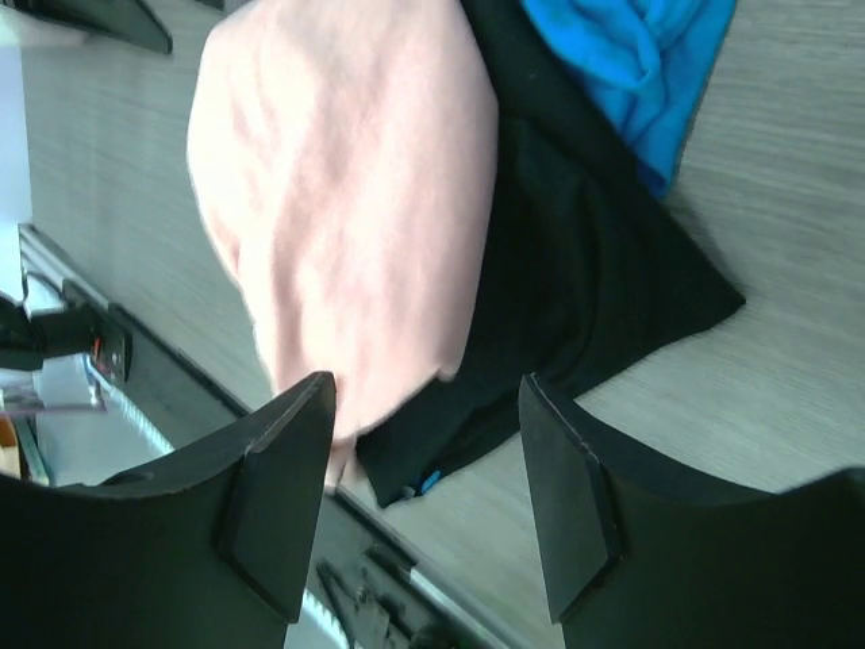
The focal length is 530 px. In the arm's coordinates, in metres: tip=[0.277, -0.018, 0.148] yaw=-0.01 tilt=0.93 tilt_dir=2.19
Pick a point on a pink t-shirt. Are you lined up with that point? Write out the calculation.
Pink t-shirt: pixel (352, 176)
Going straight down, the gripper lands at: (562, 339)
Error right in the picture ≈ -0.096 m
Error up in the picture ≈ 0.068 m
Picture right, in the arm's axes = (cos(yaw), sin(yaw)) = (cos(-0.01), sin(-0.01)) = (1.000, -0.010)
Picture up, in the arm's axes = (-sin(yaw), cos(yaw)) = (0.010, 1.000)
Move = error right × picture right + error up × picture up = -0.096 × (1.000, -0.010) + 0.068 × (0.010, 1.000) = (-0.095, 0.069) m
Target = tip + move = (0.277, -0.018) + (-0.095, 0.069) = (0.182, 0.051) m
Distance to move = √((-0.095)² + 0.069²) = 0.117 m
Lined up (within 0.02 m)? 0.117 ≥ 0.02, so no
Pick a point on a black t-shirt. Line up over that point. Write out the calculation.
Black t-shirt: pixel (581, 257)
Going straight down, the gripper lands at: (562, 339)
Error right in the picture ≈ 0.010 m
Error up in the picture ≈ 0.034 m
Picture right, in the arm's axes = (cos(yaw), sin(yaw)) = (cos(-0.01), sin(-0.01)) = (1.000, -0.010)
Picture up, in the arm's axes = (-sin(yaw), cos(yaw)) = (0.010, 1.000)
Move = error right × picture right + error up × picture up = 0.010 × (1.000, -0.010) + 0.034 × (0.010, 1.000) = (0.010, 0.034) m
Target = tip + move = (0.277, -0.018) + (0.010, 0.034) = (0.287, 0.016) m
Distance to move = √(0.010² + 0.034²) = 0.035 m
Lined up already (within 0.02 m)? 0.035 ≥ 0.02, so no
